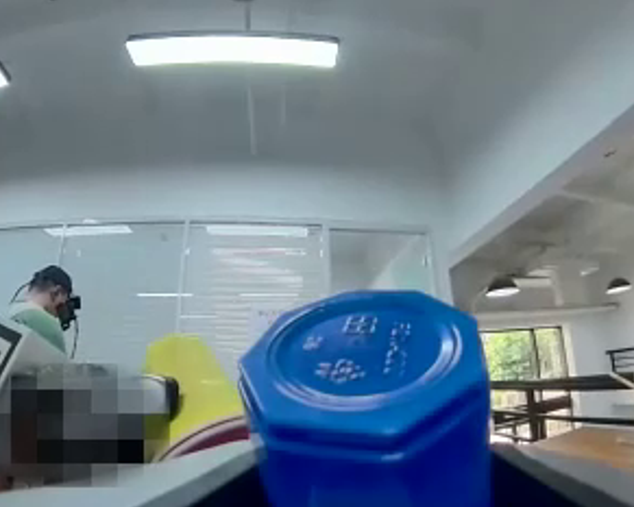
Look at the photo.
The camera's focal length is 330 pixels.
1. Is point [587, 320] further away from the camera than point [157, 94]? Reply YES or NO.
YES
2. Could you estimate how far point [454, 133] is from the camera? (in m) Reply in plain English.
The distance between the lens and point [454, 133] is 2.90 m.
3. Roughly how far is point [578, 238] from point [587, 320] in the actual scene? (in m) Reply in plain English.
The distance from point [578, 238] to point [587, 320] is 2.15 m.
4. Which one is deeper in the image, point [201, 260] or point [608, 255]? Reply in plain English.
Of point [608, 255] and point [201, 260], the camera is farther from point [608, 255].
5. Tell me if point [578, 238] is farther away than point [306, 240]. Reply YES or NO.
YES
